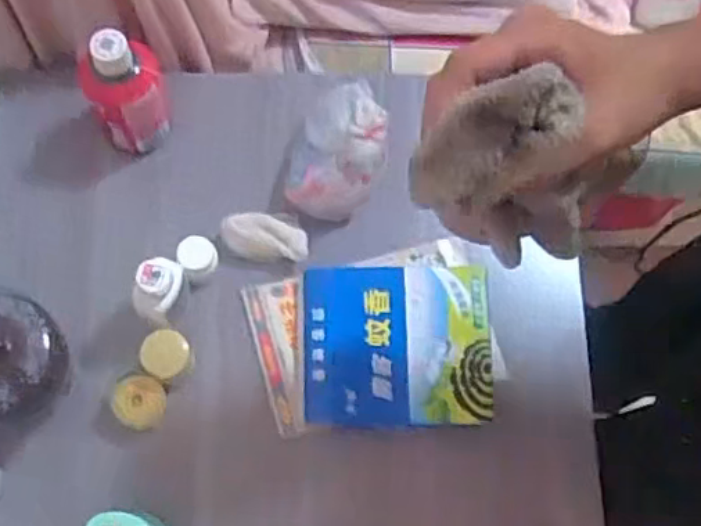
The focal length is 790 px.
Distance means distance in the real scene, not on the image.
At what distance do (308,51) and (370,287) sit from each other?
394mm

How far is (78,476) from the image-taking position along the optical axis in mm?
660

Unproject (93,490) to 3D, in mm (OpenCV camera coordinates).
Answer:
(-219, 194, 655)

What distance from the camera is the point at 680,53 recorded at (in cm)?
40.9

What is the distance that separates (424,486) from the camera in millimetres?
700

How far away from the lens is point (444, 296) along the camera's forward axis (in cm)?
71.1

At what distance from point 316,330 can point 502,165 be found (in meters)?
0.343

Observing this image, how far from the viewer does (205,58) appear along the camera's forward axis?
812mm

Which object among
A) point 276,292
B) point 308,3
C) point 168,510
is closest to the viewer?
point 168,510

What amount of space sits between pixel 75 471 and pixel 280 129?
0.376 m

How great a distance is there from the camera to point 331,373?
685mm

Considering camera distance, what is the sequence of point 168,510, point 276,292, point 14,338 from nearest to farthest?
1. point 14,338
2. point 168,510
3. point 276,292

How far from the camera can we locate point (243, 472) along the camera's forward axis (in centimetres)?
67.3

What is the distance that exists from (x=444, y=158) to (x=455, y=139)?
1.2 centimetres

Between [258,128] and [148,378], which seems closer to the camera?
[148,378]

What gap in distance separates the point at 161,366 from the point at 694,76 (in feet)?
1.476

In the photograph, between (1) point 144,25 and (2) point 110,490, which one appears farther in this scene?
(1) point 144,25

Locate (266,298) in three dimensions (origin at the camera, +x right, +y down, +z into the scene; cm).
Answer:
(-7.7, 3.2, 71.9)

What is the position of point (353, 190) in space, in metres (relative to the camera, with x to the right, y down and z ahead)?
(0.002, -0.065, 0.714)

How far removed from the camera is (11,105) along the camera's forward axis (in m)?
0.765

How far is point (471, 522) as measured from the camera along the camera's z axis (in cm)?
70.1

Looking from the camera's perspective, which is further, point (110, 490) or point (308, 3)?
point (308, 3)

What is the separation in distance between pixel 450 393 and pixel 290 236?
0.199 meters
